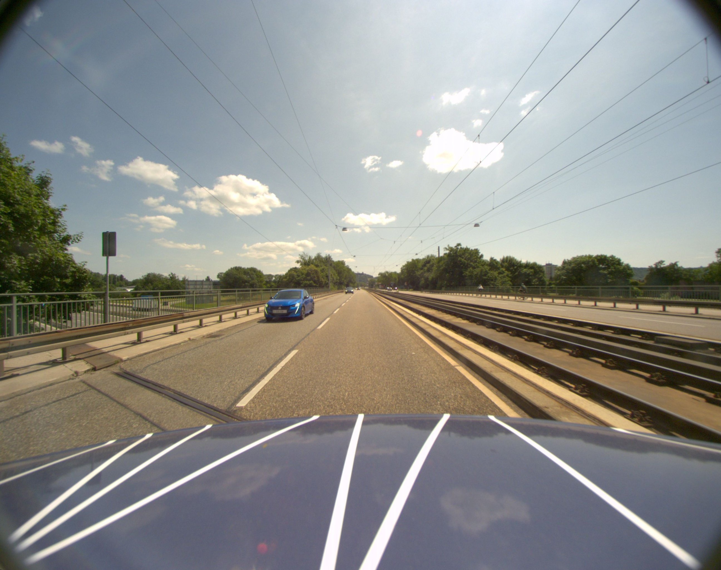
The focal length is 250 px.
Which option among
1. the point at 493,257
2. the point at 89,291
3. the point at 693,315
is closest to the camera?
the point at 89,291

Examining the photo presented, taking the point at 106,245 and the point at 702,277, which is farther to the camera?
the point at 702,277

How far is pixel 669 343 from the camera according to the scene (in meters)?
6.60

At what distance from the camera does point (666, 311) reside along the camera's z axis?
50.0 ft

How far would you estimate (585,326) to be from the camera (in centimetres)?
937

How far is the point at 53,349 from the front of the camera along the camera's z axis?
477 centimetres

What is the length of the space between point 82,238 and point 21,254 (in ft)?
8.68

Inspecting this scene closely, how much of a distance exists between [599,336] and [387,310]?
1050 cm

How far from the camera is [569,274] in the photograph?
238ft

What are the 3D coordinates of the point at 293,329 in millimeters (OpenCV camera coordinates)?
(-2673, 1626, 9846)

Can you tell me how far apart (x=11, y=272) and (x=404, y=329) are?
12574mm

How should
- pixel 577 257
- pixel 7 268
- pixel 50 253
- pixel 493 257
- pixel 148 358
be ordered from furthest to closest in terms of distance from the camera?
pixel 577 257 → pixel 493 257 → pixel 50 253 → pixel 7 268 → pixel 148 358

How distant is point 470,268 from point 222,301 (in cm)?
5122

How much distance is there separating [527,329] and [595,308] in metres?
14.0

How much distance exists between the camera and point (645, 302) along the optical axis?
14.8m

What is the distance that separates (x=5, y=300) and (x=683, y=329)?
2210 cm

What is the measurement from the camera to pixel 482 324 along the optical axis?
1082 centimetres

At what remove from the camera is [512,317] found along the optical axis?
40.9 feet

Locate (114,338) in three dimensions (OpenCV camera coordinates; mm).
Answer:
(-5793, 1171, 5917)

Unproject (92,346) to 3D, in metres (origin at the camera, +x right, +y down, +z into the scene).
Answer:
(-5.73, 1.24, 5.39)

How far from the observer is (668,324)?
11135mm

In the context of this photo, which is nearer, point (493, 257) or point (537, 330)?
point (537, 330)

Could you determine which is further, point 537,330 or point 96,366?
point 537,330
